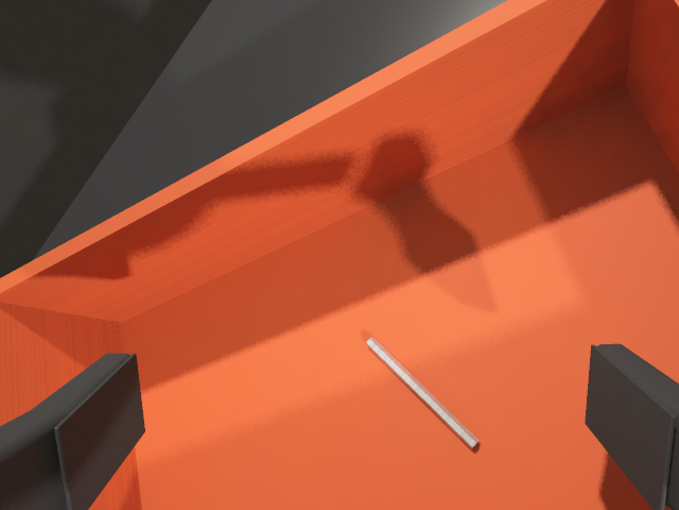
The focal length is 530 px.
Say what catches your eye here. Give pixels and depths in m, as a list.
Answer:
- bin (453,264): 0.183 m

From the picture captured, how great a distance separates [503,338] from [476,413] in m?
0.026

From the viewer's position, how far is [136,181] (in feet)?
0.877

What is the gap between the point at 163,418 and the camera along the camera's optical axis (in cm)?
22.0

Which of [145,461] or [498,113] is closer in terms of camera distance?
[498,113]

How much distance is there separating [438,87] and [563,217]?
0.203ft

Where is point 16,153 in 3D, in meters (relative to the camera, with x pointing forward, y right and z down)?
(0.555, -0.331, -0.104)

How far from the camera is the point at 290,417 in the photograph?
0.195 meters

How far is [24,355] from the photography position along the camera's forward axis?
0.643 ft

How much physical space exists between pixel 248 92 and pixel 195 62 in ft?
0.141

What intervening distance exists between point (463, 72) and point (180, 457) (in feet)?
0.578

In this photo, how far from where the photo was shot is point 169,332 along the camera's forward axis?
0.230 metres

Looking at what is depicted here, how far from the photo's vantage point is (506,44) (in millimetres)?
138

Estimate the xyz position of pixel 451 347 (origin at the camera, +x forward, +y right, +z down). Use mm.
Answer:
(176, 38, 31)

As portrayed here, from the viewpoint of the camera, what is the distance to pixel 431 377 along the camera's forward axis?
6.93 inches

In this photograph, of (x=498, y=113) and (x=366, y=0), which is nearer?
(x=498, y=113)

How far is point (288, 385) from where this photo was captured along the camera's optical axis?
199mm
